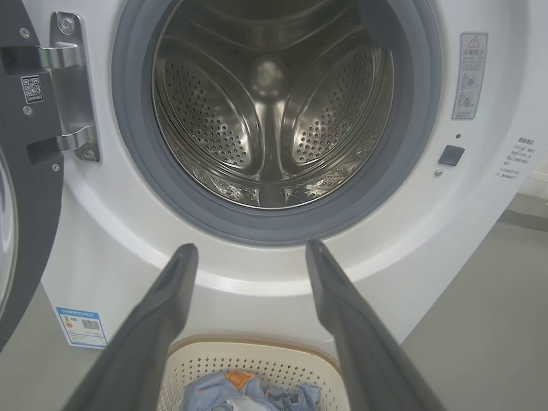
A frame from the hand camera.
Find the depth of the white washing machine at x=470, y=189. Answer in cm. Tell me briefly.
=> The white washing machine at x=470, y=189 is at a depth of 32.1cm.
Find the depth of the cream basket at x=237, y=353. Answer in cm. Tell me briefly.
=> The cream basket at x=237, y=353 is at a depth of 43.6cm.
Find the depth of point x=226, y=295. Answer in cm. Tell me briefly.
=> Point x=226, y=295 is at a depth of 39.7cm.
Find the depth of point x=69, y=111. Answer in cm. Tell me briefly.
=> Point x=69, y=111 is at a depth of 24.0cm.
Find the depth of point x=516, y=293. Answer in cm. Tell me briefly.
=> Point x=516, y=293 is at a depth of 83.9cm.
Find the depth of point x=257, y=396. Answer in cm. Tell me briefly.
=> Point x=257, y=396 is at a depth of 41.9cm.
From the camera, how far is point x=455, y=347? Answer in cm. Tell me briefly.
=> From the viewpoint of this photo, point x=455, y=347 is 64.8cm away.
